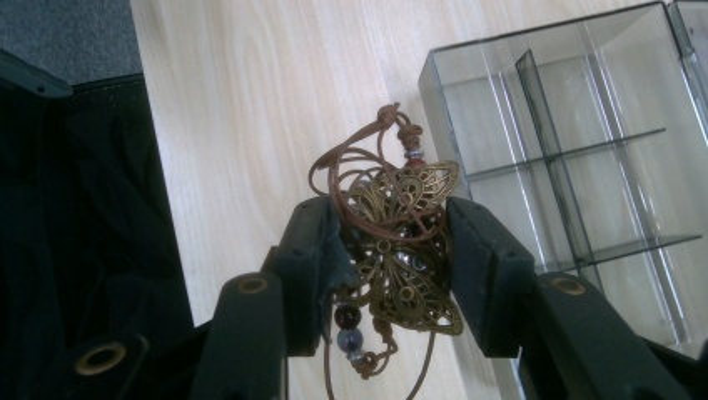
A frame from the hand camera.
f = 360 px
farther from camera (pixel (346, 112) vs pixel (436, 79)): Pixel (346, 112).
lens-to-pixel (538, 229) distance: 21.1 cm.
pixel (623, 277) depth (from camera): 20.8 cm.
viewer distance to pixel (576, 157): 21.6 cm.
